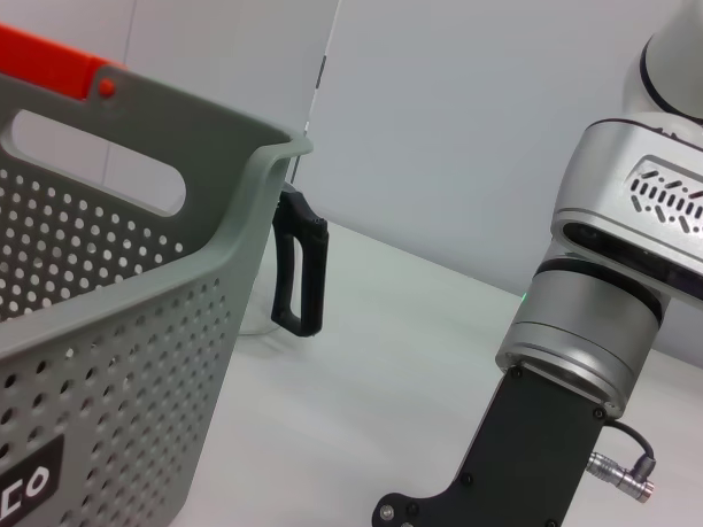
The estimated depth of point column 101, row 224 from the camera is 36.3 cm.
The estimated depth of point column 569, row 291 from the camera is 30.4 cm.
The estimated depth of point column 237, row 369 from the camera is 50.1 cm.
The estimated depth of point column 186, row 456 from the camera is 31.2 cm.
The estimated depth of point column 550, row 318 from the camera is 30.2 cm.
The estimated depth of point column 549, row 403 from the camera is 29.2 cm.
